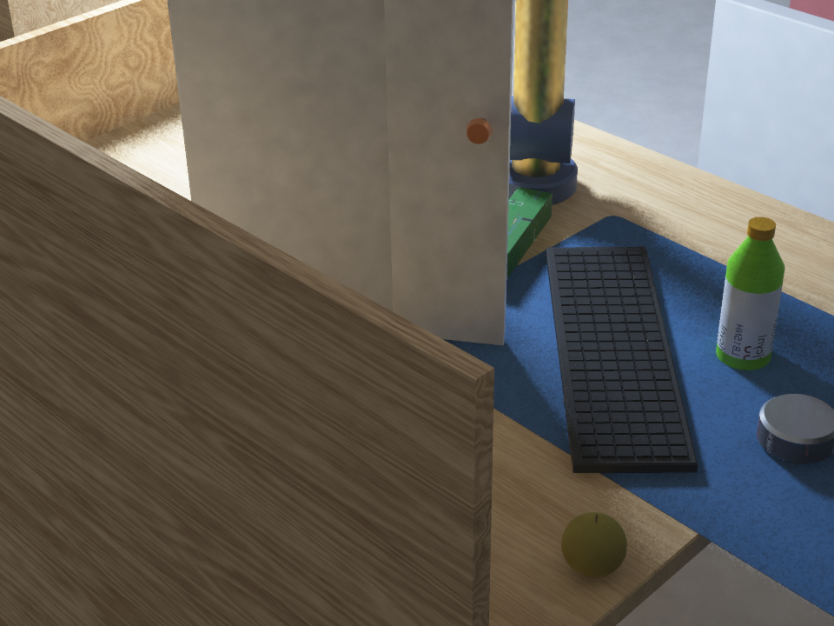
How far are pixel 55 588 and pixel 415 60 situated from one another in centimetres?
82.9

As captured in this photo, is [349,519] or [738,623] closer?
[349,519]

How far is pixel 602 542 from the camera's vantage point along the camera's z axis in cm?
132.3

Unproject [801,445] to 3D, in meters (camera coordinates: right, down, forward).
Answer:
(0.402, 0.138, 1.470)

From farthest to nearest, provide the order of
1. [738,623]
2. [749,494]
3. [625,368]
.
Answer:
[738,623] → [625,368] → [749,494]

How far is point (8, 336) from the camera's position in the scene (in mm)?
1554

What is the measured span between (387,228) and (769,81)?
170.3 cm

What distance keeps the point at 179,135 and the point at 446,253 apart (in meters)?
0.690

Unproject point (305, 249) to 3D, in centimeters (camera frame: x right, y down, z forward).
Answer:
(-13.0, -7.4, 163.5)

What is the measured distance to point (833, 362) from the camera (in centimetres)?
163.8

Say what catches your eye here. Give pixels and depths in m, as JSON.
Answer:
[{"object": "bottle", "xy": [751, 299], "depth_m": 1.573}, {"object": "keyboard", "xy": [616, 363], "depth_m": 1.613}]

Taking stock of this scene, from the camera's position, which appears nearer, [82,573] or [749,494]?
[749,494]

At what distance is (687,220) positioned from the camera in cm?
191.0

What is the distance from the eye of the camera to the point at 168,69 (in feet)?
7.190

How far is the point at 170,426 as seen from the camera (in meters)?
1.354

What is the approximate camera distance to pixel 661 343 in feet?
5.392

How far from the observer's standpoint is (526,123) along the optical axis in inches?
74.72

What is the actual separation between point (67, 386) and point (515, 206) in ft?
2.184
